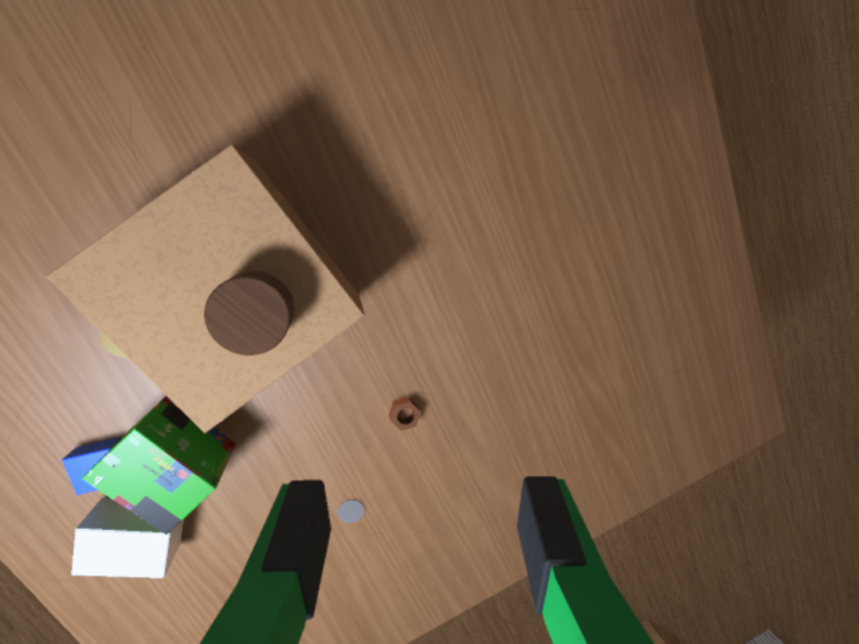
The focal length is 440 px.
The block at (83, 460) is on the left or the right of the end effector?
left

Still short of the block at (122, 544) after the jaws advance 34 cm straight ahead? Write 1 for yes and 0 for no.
0

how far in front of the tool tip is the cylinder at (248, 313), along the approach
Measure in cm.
15.7 cm

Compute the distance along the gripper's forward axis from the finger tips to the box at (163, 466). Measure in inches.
6.2 in

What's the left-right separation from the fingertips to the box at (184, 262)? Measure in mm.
147 mm left

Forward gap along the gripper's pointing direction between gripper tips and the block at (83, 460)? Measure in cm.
18.8 cm

